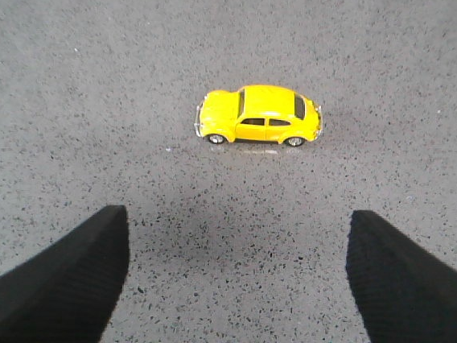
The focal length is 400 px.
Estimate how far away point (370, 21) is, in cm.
43.4
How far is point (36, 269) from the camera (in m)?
0.079
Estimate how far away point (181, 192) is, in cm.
32.7
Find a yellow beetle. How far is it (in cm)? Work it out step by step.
Pixel: (261, 113)
Edge pixels: (196, 112), (321, 116)
Size in the image = sqrt((321 - 196)^2 + (116 - 112)^2) = 125 px
Actual size ≈ 11.1 cm
Distance from the camera = focal length * actual size / size in the image = 400 * 11.1 / 125 = 35.5 cm
